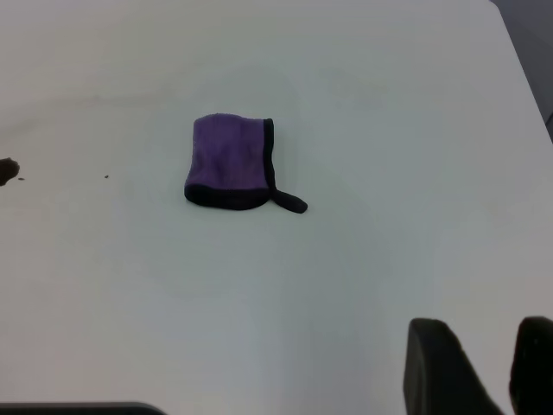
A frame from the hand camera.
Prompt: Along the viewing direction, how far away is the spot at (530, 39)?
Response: 0.858 m, roughly.

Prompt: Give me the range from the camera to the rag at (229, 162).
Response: Somewhere near 0.578 m.

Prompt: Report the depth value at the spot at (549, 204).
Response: It's about 0.569 m away.

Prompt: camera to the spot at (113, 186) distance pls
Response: The spot at (113, 186) sits about 0.579 m away.

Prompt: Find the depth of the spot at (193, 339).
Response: Estimated at 0.481 m.

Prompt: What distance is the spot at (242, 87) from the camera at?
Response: About 0.667 m.

